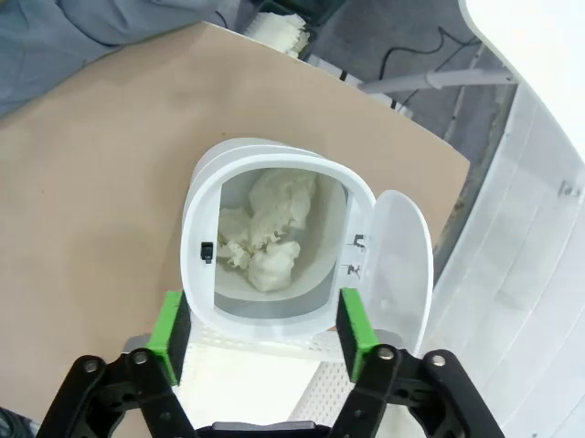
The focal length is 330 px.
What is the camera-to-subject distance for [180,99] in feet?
0.92

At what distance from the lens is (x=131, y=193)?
0.970 feet

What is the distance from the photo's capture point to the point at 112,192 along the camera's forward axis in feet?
0.95

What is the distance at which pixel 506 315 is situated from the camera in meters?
1.15

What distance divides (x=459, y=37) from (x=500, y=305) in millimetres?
1225

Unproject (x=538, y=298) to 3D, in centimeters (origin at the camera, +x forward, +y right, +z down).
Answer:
(103.1, 96.6, 28.4)

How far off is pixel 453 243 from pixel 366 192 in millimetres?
1524

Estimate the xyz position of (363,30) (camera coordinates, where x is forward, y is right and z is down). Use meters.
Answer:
(1.124, 0.275, -0.771)

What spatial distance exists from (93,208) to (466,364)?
1.48m

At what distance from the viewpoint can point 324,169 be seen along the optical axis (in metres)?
0.20

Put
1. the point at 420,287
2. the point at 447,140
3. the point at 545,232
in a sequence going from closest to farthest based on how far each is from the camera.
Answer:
the point at 420,287 → the point at 545,232 → the point at 447,140

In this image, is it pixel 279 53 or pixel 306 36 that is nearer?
pixel 279 53

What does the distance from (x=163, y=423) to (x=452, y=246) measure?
168.5 centimetres

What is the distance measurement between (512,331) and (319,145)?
126.0 centimetres

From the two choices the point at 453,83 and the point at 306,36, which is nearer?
the point at 453,83

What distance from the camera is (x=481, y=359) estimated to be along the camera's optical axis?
1181mm

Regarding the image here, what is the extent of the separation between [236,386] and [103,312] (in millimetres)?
197

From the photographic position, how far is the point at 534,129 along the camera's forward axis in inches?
48.16

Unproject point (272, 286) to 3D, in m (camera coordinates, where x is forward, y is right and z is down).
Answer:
(0.295, -0.018, 0.054)

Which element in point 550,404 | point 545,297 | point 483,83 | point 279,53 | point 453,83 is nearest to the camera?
point 279,53

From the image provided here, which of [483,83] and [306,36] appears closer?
[483,83]

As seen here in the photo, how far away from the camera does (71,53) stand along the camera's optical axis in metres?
0.20

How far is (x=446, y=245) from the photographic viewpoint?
152.5 cm
